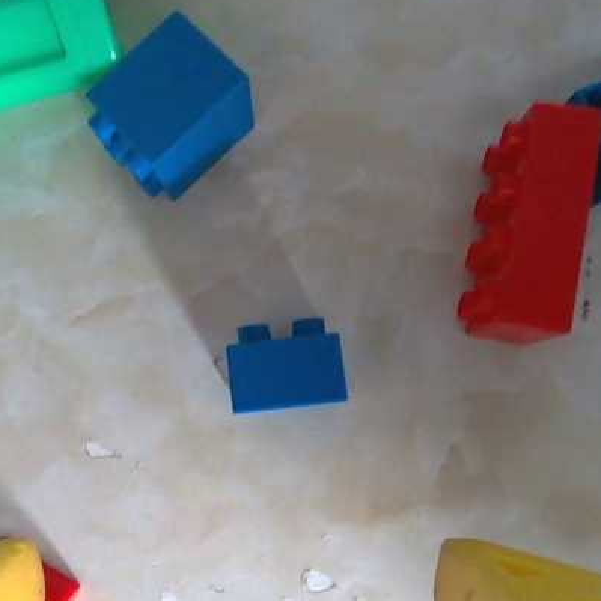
(1) To set a cup at the far right of the pair in the image, next to which object should it go, the blue lego seen at <173, 106> or the red lego seen at <543, 166>?
(A) the red lego
(B) the blue lego
Solution: A
(2) Which side of the red lego seen at <543, 166>, right or left in the camera view, faces away from the blue lego seen at <173, 106>?
(A) left
(B) right
Solution: B
